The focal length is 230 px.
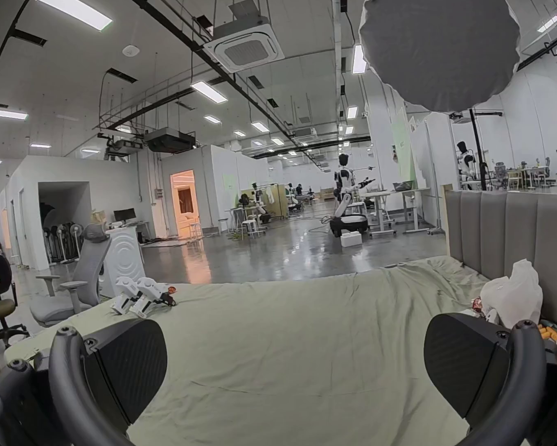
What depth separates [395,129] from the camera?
4000 mm

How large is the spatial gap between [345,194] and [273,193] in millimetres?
3811

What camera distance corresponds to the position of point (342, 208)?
13.942 ft

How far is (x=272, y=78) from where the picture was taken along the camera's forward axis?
687.7 centimetres

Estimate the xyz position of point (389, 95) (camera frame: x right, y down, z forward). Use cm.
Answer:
(302.9, -350.7, 526.7)

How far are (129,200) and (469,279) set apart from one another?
8.98m

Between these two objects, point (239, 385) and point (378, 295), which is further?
point (378, 295)

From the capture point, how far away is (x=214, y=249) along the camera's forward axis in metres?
5.14

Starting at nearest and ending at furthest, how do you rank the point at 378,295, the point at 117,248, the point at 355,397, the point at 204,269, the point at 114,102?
the point at 355,397, the point at 378,295, the point at 117,248, the point at 204,269, the point at 114,102

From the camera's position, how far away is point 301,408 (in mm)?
409

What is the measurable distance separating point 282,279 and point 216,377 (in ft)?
7.04

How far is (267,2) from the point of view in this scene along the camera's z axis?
138.77 inches

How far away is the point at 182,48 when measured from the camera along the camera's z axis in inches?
181.30

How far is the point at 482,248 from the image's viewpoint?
681mm

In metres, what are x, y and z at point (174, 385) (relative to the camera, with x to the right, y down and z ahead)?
(-0.296, 0.451, 0.509)

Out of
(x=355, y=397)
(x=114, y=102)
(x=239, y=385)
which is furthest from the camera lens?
(x=114, y=102)

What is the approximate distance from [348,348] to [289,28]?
660.1cm

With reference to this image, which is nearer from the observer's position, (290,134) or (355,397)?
(355,397)

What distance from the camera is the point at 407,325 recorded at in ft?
1.99

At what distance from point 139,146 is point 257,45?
632.9cm

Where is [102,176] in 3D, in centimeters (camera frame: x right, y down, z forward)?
(-584.7, -138.3, 622.3)

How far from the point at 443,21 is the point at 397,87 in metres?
0.45
